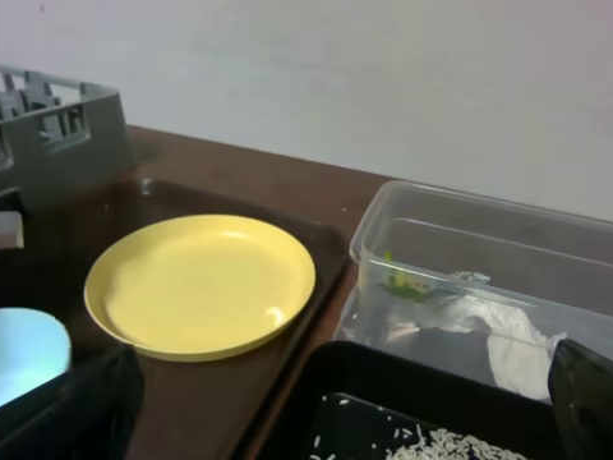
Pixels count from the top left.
Point (413, 352) has a depth from the camera of 29.8 cm.
Of the black tray at (354, 372) and the tub at (545, 244), the more remote from the camera is the tub.
The range from the camera to the plate at (199, 288) is 36.8 cm.
Measured in 3D, the distance from the tub at (545, 244) to the black tray at (354, 372) is 19.3 cm.
Point (585, 31) has a depth from the camera of 44.5 cm.
The distance from the camera to point (216, 276) is 38.2 cm.
